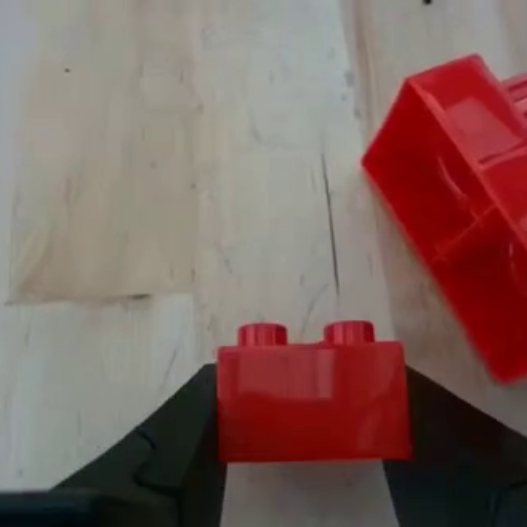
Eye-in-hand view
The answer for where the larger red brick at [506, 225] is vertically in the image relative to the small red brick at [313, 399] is up.
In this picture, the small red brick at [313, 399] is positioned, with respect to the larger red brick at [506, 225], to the left.
